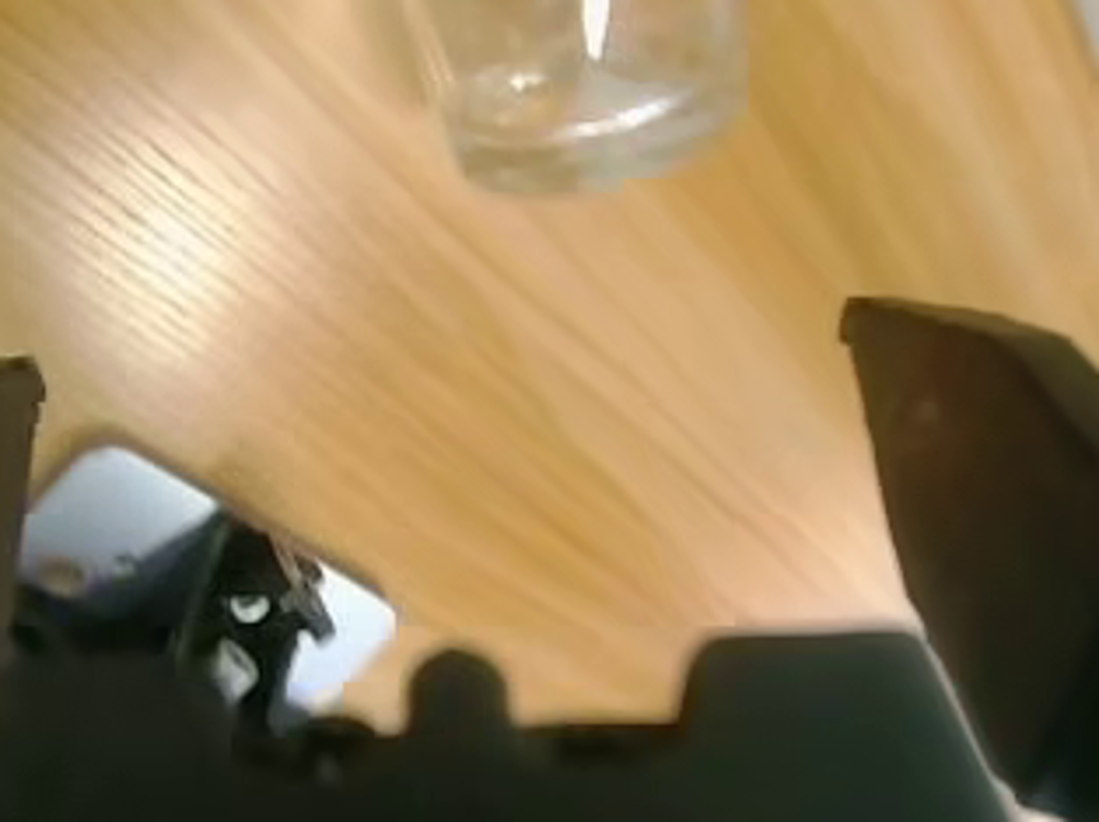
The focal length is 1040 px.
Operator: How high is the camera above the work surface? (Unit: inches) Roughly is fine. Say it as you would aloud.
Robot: nine inches
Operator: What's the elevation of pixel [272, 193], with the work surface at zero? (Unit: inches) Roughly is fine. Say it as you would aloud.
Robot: zero inches
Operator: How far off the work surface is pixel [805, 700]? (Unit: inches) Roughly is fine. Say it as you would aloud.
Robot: eight inches
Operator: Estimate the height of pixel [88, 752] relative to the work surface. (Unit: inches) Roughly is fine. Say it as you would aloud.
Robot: seven inches
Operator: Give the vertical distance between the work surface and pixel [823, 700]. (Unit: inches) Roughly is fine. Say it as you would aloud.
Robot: eight inches
